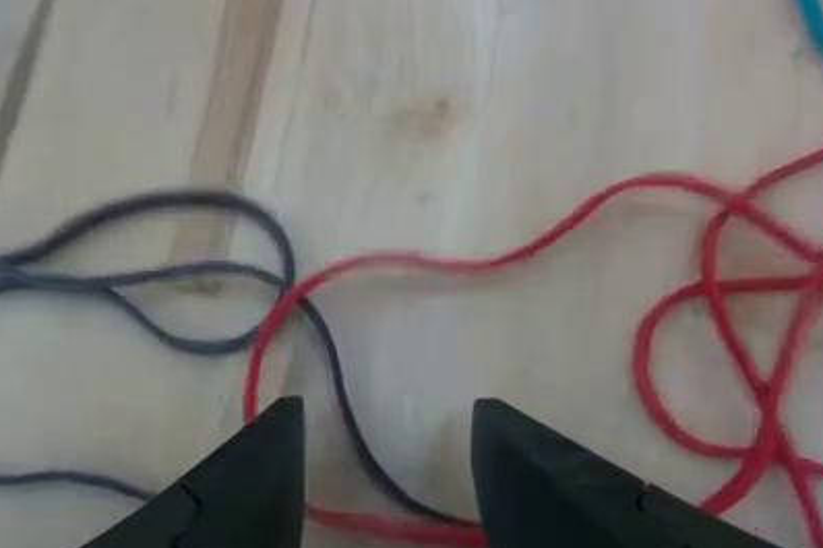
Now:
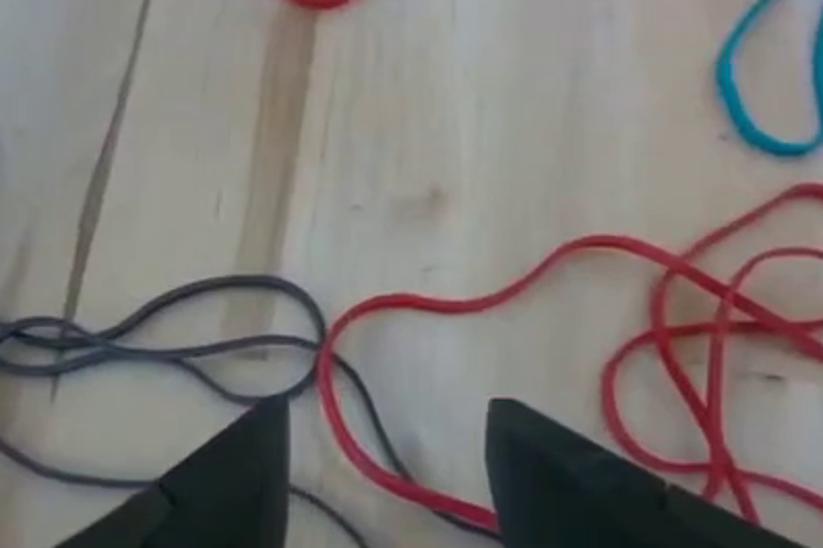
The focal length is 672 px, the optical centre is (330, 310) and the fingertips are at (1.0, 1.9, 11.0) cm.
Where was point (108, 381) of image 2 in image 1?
[14, 313]
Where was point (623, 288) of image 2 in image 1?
[667, 231]
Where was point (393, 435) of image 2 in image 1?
[361, 403]
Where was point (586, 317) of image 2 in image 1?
[620, 265]
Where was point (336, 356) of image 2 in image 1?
[305, 302]
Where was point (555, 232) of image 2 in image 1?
[588, 164]
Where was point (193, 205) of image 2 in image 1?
[139, 101]
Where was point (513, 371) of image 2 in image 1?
[526, 327]
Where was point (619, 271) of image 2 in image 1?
[663, 212]
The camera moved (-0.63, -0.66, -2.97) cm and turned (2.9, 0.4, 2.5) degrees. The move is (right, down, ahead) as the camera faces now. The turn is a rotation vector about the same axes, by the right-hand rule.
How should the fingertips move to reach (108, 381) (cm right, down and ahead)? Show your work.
Match in image 1: (14, 313)
Lens distortion: small
Corrected for the turn = (14, 313) rotated by (-2.9, -0.4, -2.5) degrees = (9, 361)
Disparity in x = 9 − 108 = -99 px
Pixels from centre = 9 − 330 = -321 px
Depth = (focal length × move right − pixels from centre × move ahead) / disparity = (672 × (-0.63) − (-321) × (-2.97)) / (-99) = (-423.36 − 953.37) / (-99) = -1376.73 / (-99) = 13.9 cm
Right of the camera = (x − centre x) × depth / focal length = (108 − 330) × 13.9 / 672 = -4.6 cm
Down from the camera = (y − centre y) × depth / focal length = (381 − 310) × 13.9 / 672 = 1.5 cm
From the fingertips = (right, down, depth) − fingertips = (-4.6, 1.5, 13.9) − (1.0, 1.9, 11.0) = (-5.6, -0.4, 2.9) cm
Would the fingertips close on that exact spot? no
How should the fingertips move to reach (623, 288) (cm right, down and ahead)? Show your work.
Match in image 1: (667, 231)
Lens distortion: small
Corrected for the turn = (667, 231) rotated by (-2.9, -0.4, -2.5) degrees = (656, 251)
Disparity in y = 251 − 288 = -37 px
Pixels from centre = 251 − 310 = -59 px
Depth = (focal length × move down − pixels from centre × move ahead) / disparity = (672 × (-0.66) − (-59) × (-2.97)) / (-37) = (-443.52 − 175.23) / (-37) = -618.75 / (-37) = 16.7 cm
Right of the camera = (x − centre x) × depth / focal length = (623 − 330) × 16.7 / 672 = 7.3 cm
Down from the camera = (y − centre y) × depth / focal length = (288 − 310) × 16.7 / 672 = -0.5 cm
From the fingertips = (right, down, depth) − fingertips = (7.3, -0.5, 16.7) − (1.0, 1.9, 11.0) = (6.3, -2.4, 5.7) cm
Would the fingertips close on that exact spot? no
